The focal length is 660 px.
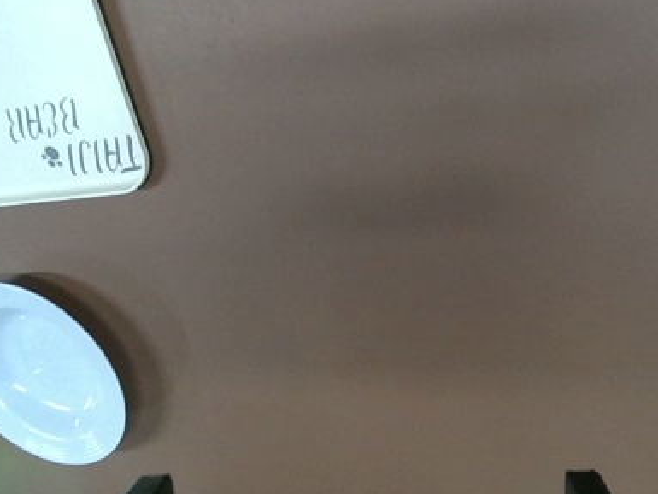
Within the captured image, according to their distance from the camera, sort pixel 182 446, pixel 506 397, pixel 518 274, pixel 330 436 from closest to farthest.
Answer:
pixel 518 274 < pixel 506 397 < pixel 330 436 < pixel 182 446

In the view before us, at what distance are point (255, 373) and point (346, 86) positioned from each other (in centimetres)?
29.3

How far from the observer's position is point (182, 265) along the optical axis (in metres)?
0.618

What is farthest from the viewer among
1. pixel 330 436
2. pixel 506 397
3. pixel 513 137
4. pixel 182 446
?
pixel 182 446

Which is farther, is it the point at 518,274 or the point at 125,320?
the point at 125,320

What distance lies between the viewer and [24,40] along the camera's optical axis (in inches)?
22.66

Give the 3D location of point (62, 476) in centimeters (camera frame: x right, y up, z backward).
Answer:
(-31.2, -27.1, -82.8)

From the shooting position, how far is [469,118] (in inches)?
17.99

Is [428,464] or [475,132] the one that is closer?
[475,132]

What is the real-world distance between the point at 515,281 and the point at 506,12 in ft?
0.643

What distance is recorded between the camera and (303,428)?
64.3 cm

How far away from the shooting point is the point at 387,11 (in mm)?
449

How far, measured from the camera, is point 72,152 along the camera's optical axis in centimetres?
60.7

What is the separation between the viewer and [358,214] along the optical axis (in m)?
0.524

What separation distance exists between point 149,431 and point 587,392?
46.1cm

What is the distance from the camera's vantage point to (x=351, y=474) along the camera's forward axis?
645 millimetres

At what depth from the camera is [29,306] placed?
2.244 ft

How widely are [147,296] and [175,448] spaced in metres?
0.185

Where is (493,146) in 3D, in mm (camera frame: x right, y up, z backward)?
(116, 71, -458)

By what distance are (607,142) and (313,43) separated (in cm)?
21.9

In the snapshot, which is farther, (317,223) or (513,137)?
(317,223)

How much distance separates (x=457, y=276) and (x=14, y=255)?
0.448 m

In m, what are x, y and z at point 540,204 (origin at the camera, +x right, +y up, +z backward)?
(0.152, 0.031, -0.461)
